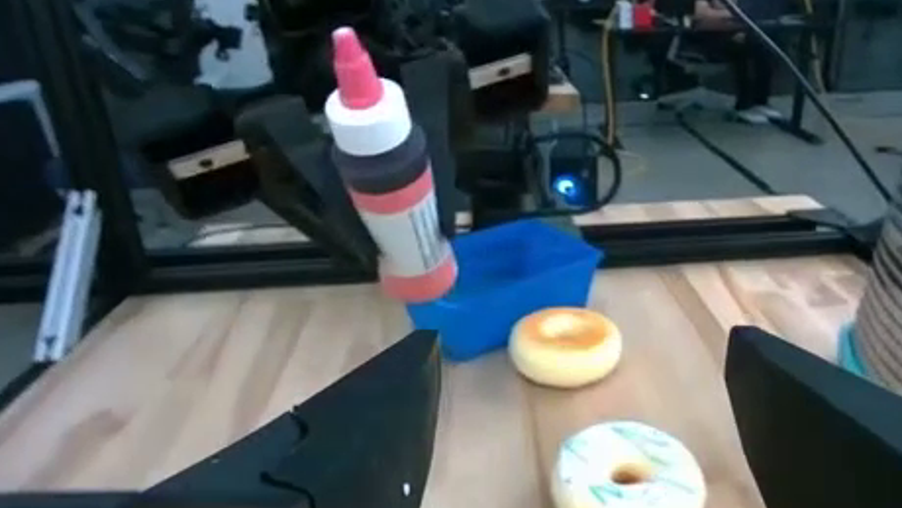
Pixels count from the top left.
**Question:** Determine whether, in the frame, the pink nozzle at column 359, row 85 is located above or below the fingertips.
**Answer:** above

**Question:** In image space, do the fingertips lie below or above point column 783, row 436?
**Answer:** above

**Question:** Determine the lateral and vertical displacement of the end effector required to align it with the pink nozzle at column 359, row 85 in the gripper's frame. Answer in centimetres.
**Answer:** 6.8 cm left, 3.4 cm up

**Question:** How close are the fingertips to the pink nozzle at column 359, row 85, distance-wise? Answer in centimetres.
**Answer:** 14.0 cm

